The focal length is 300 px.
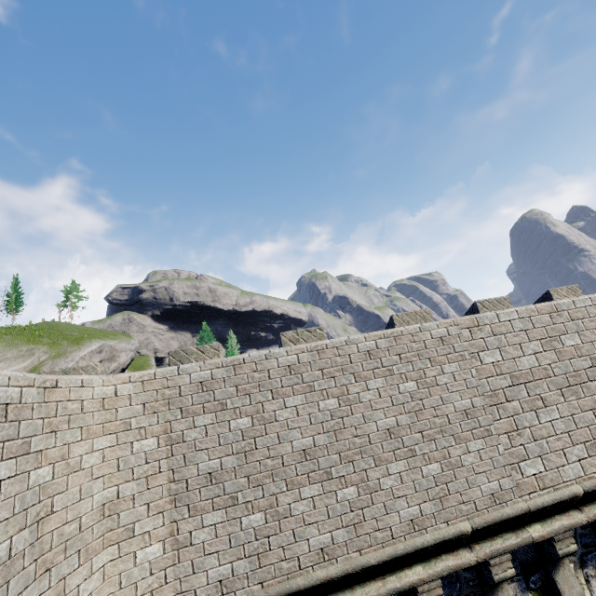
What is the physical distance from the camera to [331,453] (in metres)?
3.68

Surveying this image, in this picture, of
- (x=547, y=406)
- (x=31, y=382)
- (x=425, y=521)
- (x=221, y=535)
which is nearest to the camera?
(x=31, y=382)

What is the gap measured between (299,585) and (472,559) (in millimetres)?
2160

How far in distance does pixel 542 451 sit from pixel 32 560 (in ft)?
18.6

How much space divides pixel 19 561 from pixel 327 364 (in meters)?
3.20

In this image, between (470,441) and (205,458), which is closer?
(205,458)

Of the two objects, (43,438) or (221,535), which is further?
(221,535)

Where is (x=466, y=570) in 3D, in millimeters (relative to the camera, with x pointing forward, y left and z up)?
(3949, -2228, -3610)

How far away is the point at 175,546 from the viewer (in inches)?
125

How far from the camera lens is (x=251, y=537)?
3.29m

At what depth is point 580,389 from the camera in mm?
4484

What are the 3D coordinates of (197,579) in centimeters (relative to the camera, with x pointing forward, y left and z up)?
(311, 104, -294)

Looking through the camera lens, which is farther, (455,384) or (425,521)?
(455,384)

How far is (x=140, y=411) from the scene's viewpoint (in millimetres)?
3428

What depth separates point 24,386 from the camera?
94.7 inches

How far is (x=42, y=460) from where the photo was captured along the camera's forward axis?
2.49 meters

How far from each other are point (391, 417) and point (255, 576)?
2317mm

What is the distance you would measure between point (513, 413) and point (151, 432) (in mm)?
4789

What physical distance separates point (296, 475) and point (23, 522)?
2460mm

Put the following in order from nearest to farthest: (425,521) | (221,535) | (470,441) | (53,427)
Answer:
1. (53,427)
2. (221,535)
3. (425,521)
4. (470,441)

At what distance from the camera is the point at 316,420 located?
3.77m

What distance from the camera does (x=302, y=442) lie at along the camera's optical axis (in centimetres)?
367

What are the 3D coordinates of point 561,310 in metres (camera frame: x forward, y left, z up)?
(4.88, -4.31, -0.21)
